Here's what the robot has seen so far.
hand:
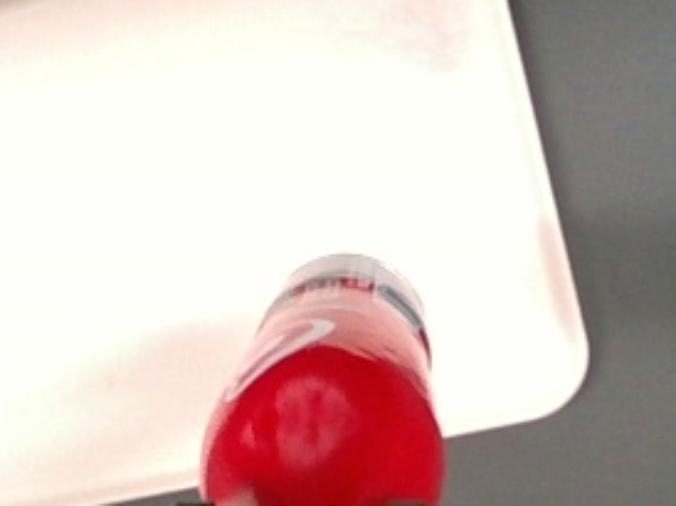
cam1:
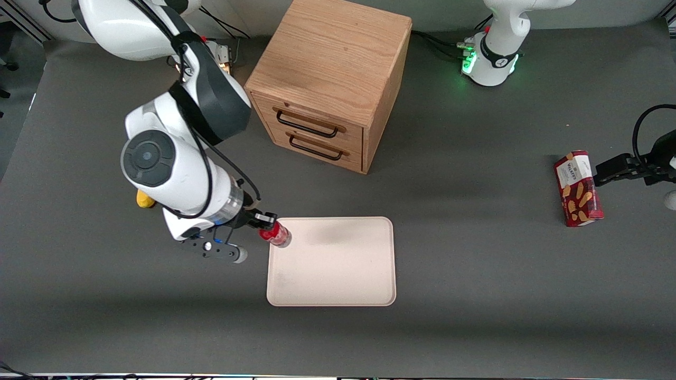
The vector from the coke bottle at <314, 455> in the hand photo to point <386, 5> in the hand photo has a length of 31.3 cm.
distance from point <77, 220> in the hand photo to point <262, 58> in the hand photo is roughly 12.6 cm
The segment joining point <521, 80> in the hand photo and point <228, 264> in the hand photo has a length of 16.9 cm.
